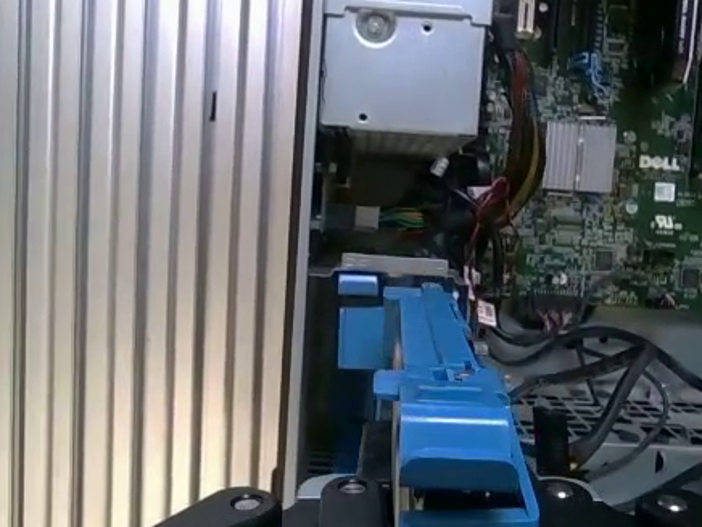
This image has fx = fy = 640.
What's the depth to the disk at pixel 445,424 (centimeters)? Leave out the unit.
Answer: 11.0
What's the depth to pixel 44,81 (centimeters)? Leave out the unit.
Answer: 41.5
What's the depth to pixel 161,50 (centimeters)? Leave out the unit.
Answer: 41.4
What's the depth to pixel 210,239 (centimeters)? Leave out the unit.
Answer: 42.2
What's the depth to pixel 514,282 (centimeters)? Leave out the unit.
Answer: 41.1
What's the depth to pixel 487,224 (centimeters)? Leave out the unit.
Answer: 34.9
